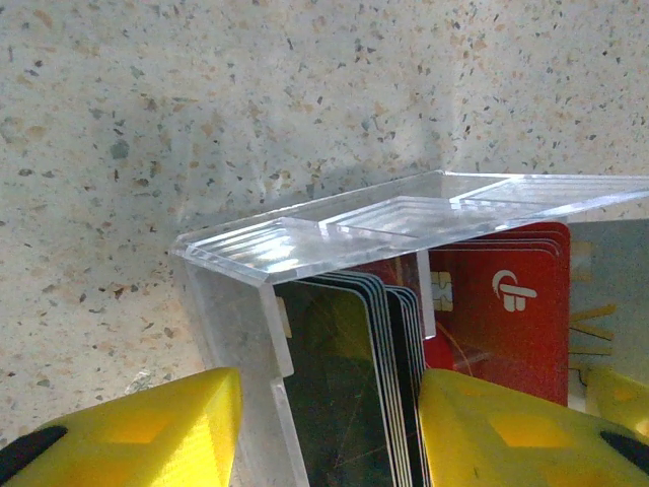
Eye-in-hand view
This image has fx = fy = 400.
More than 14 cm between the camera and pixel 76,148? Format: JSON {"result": false}
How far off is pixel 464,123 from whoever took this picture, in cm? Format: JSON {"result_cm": 14.0}
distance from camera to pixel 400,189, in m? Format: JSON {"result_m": 0.136}
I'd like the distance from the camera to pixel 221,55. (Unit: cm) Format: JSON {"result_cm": 10.7}
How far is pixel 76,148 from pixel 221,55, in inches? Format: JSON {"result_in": 1.8}
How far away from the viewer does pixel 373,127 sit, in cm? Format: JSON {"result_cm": 12.8}
